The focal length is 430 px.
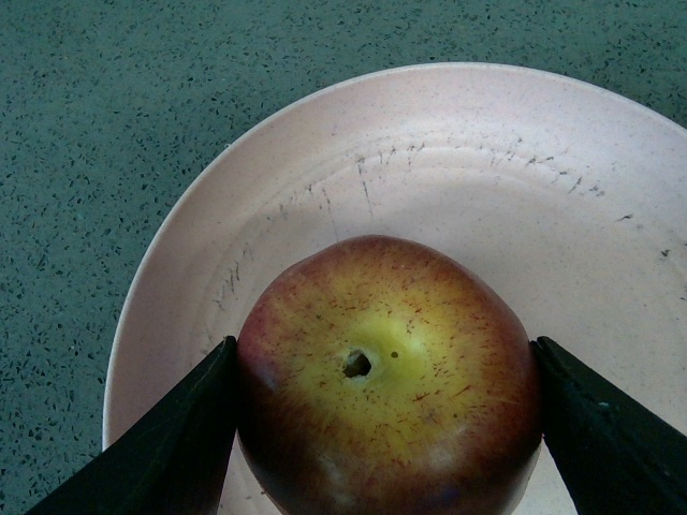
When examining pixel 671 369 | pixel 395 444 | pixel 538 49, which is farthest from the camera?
pixel 538 49

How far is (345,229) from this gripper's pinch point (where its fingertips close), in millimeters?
75

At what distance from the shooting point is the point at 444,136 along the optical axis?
0.569 ft

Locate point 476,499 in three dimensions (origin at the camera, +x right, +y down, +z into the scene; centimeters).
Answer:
(2.4, 4.2, 7.6)

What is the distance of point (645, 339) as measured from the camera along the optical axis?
0.148m

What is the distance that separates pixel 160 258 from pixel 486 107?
135 millimetres

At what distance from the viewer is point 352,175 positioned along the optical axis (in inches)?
6.81

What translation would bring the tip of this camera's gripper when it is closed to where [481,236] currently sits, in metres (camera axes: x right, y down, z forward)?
(0.044, -0.032, 0.063)

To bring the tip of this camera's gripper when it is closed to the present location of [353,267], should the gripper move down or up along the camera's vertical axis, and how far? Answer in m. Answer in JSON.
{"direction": "up", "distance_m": 0.021}

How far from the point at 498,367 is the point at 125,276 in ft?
0.483

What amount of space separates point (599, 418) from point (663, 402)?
93 mm

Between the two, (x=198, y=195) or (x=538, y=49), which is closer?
(x=198, y=195)

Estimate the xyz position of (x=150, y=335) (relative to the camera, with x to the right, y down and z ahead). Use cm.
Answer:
(-6.4, 2.4, 14.2)

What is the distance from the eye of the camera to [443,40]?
203mm

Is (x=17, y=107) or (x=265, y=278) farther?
(x=17, y=107)

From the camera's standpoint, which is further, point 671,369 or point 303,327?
point 671,369

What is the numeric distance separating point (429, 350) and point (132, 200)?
0.503ft

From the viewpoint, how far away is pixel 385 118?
170 mm

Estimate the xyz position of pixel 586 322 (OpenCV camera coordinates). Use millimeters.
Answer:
(87, 21, 151)

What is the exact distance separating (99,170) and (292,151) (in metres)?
0.092

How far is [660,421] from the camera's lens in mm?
71

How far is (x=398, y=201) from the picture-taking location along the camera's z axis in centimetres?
17.1

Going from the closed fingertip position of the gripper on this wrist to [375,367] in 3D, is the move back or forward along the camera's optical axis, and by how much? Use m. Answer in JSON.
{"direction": "back", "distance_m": 0.019}

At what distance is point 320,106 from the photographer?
165 mm

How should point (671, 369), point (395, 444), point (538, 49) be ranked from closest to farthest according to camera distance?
1. point (395, 444)
2. point (671, 369)
3. point (538, 49)

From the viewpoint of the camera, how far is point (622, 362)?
14.6cm

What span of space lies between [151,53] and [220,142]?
0.069 meters
